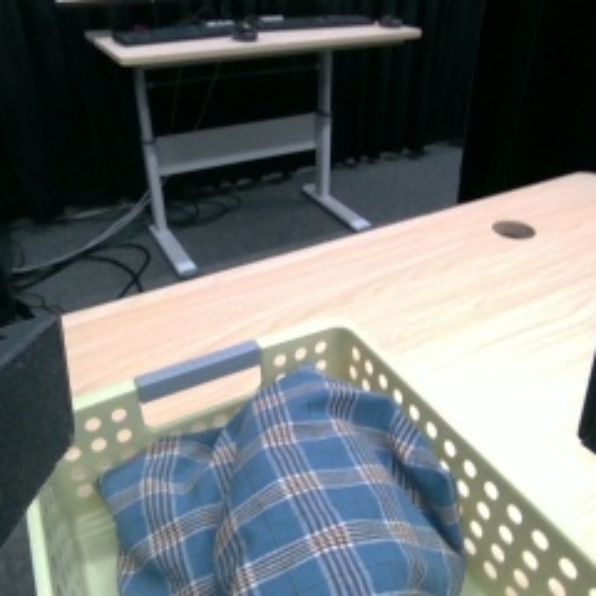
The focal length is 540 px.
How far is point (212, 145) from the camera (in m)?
2.14
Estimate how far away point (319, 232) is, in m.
2.18
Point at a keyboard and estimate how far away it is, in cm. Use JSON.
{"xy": [192, 31], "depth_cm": 173.4}
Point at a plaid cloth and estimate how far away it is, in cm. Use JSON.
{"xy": [294, 502], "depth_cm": 24.5}
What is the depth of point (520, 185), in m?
1.82
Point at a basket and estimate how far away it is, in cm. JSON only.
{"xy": [525, 559], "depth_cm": 25.6}
